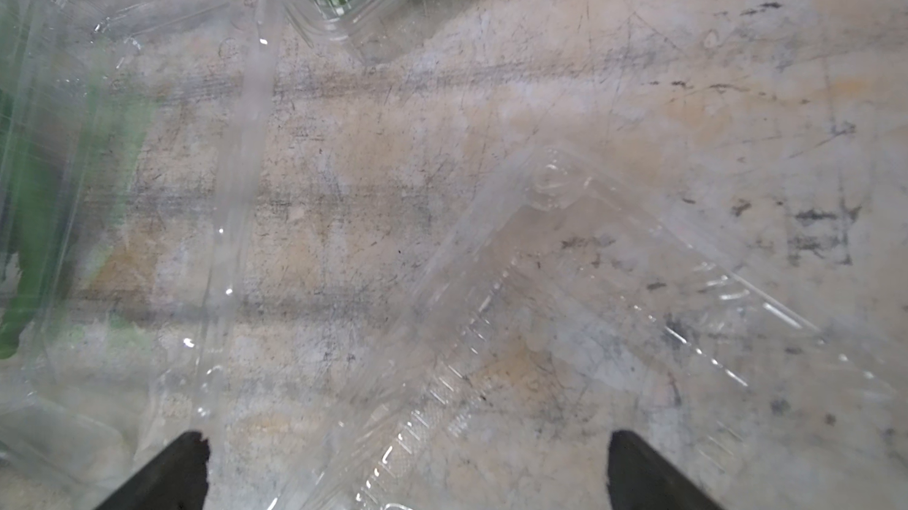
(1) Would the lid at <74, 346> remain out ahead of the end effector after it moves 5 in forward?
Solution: No
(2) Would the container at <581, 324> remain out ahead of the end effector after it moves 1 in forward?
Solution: Yes
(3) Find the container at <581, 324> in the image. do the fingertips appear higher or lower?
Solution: Lower
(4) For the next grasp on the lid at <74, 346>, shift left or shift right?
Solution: Left
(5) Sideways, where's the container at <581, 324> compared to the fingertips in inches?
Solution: Right 2.7 in
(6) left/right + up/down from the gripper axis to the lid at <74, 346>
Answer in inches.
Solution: Left 6.7 in, then down 2.2 in
